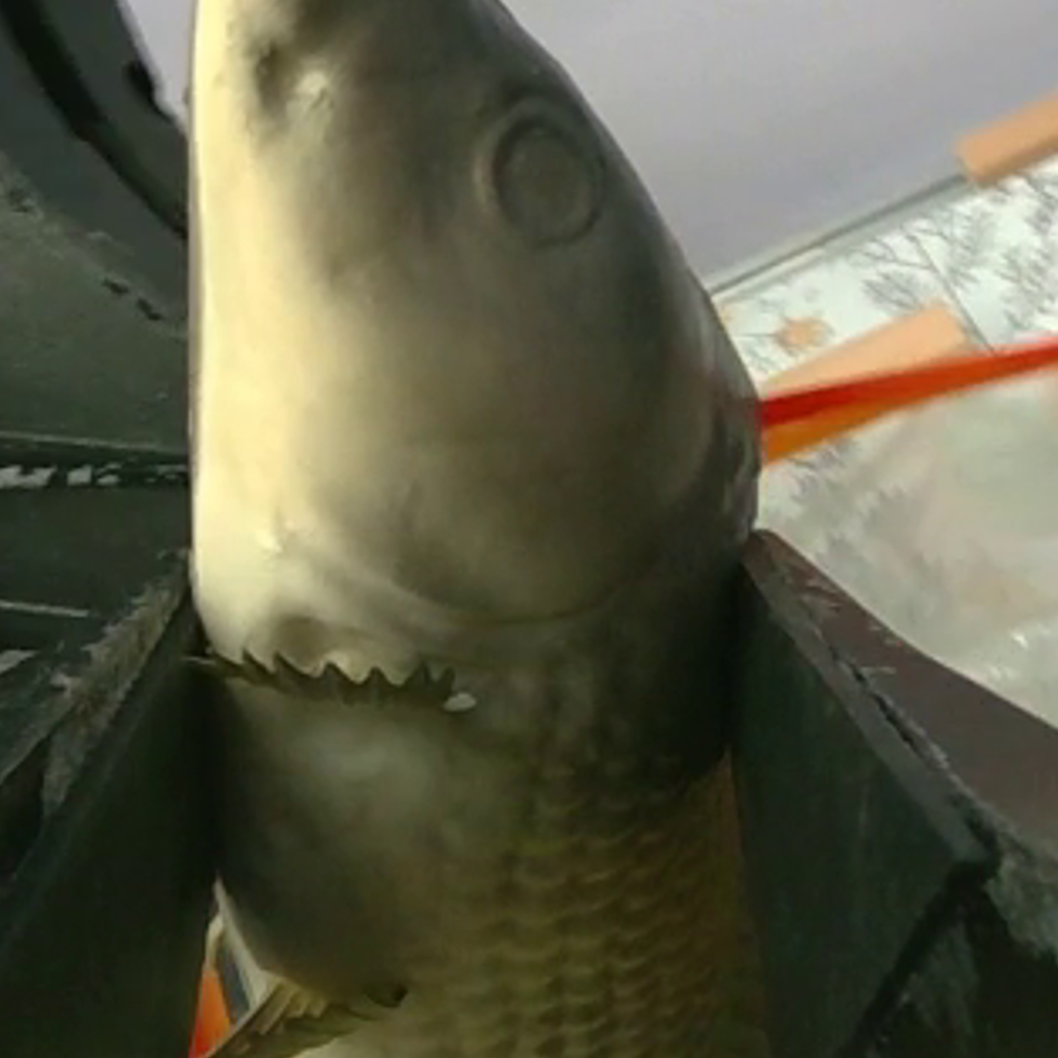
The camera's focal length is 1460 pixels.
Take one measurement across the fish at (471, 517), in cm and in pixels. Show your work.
Physical size ≈ 4.7 cm
Opposite edges: (193, 521), (752, 514)
Apparent size = √((752 − 193)² + (521 − 514)²) = 559 px
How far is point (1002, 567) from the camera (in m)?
0.408
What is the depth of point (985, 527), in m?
0.421
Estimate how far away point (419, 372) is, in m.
0.105
